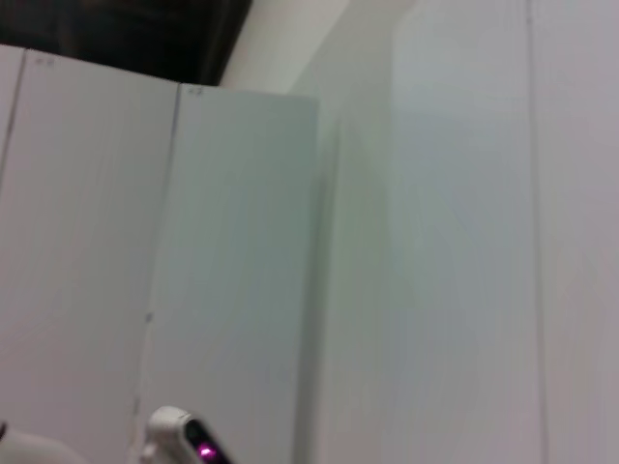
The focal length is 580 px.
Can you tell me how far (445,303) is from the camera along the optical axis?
2.681ft

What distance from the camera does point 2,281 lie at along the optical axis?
4.581 feet

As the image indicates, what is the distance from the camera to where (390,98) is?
43.08 inches

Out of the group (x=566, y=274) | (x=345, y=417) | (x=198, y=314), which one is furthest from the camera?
(x=198, y=314)

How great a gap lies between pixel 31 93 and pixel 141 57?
286.6cm

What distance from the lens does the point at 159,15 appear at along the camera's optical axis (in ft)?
12.426

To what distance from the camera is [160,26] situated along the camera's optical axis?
3.869 meters

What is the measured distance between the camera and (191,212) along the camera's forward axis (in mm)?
1480

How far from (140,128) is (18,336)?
579 millimetres

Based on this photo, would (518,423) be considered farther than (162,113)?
No

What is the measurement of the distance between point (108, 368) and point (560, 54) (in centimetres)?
118.7

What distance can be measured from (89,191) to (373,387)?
34.78 inches

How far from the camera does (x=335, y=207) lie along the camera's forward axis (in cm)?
134.9

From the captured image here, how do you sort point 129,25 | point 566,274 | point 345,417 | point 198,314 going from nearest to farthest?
point 566,274
point 345,417
point 198,314
point 129,25

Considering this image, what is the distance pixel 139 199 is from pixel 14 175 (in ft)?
0.978

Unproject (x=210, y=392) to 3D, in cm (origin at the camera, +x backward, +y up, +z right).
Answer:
(-141.2, -38.3, -25.4)

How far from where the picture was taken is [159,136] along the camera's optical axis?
1.502 meters

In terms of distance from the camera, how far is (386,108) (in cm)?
111.0

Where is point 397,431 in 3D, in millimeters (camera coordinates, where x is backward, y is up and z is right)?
(-909, -306, 126)

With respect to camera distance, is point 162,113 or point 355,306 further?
point 162,113

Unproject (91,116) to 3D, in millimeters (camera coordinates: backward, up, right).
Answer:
(-1487, 296, -566)

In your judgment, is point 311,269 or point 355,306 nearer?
point 355,306

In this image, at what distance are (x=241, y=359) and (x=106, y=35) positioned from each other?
322.5 cm
